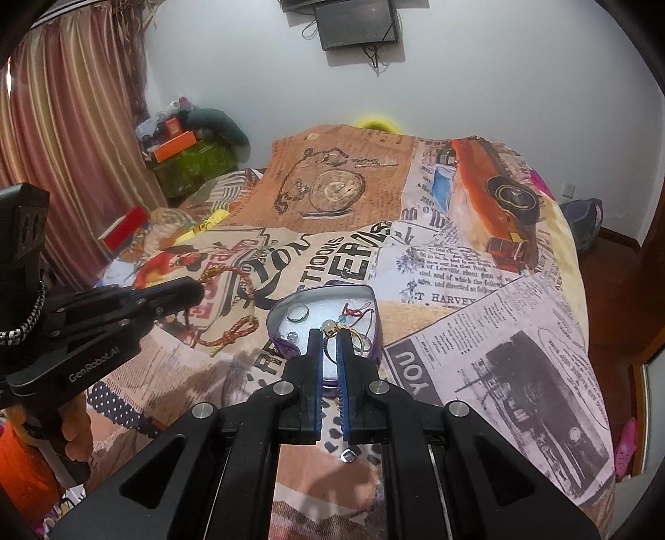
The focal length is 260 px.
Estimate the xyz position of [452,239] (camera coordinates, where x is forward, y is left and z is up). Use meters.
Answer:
(0.385, -0.211, 0.059)

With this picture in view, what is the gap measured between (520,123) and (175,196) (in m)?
2.186

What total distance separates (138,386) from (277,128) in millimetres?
1615

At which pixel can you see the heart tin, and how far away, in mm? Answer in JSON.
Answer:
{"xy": [374, 310], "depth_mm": 212}

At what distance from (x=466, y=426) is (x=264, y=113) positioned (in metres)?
1.751

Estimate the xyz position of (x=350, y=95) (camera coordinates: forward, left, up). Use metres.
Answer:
(1.142, -0.141, 0.972)

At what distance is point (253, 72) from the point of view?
3.831ft

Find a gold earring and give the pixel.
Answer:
(332,329)

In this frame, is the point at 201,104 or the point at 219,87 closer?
the point at 219,87

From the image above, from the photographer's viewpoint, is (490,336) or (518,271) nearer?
(490,336)

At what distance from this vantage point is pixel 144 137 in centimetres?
127.3

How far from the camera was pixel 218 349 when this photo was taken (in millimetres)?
239

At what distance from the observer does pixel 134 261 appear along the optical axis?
0.739m

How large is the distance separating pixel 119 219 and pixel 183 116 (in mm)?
759

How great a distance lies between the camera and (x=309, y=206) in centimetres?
54.9

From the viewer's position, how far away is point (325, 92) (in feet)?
3.826

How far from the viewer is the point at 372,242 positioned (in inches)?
13.16

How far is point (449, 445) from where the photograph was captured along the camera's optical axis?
0.055 metres

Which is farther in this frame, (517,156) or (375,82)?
(375,82)
